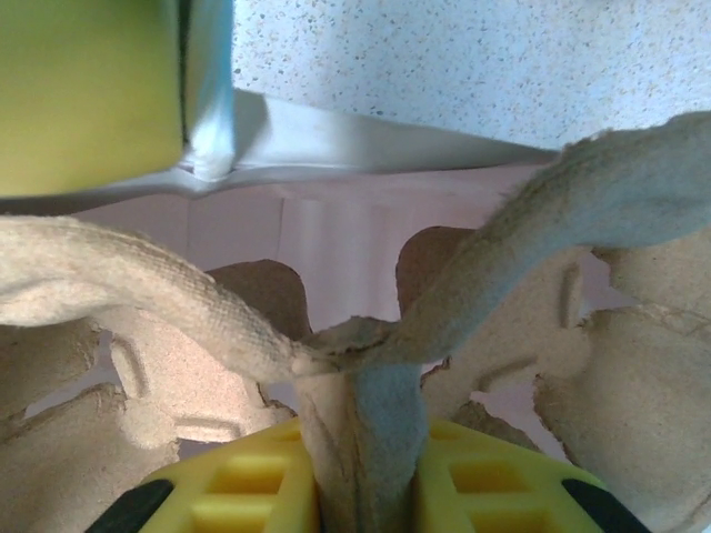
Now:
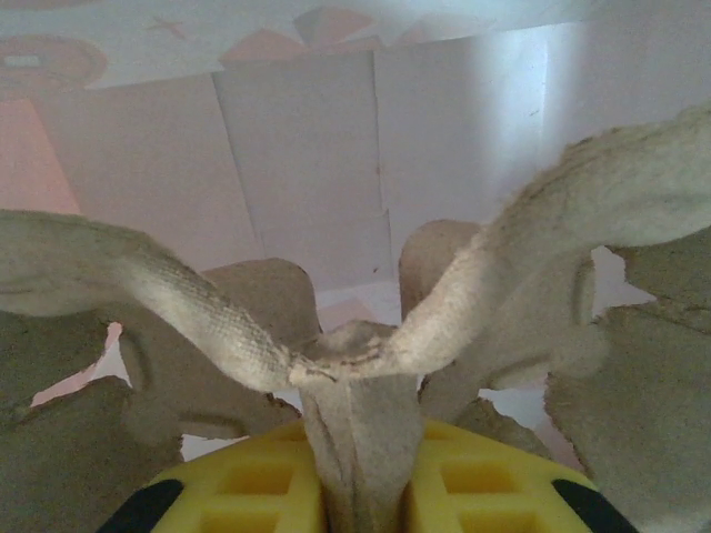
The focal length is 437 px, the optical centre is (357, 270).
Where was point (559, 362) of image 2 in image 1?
moved
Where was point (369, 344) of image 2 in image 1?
moved
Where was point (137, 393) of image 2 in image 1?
moved
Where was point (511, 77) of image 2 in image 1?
[351, 245]
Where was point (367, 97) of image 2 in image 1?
[271, 248]
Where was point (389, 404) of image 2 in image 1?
moved
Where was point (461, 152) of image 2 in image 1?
[323, 283]
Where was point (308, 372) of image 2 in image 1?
moved
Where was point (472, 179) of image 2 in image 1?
[329, 299]
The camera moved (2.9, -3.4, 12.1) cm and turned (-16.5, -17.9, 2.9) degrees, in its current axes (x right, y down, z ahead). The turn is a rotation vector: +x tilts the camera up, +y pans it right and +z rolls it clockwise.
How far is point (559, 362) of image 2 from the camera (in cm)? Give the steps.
Match in image 1: it moved, so can't triangulate
Depth by eye ≈ 11.0 cm
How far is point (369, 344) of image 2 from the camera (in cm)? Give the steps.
Match in image 1: it moved, so can't triangulate
Depth by eye ≈ 6.0 cm
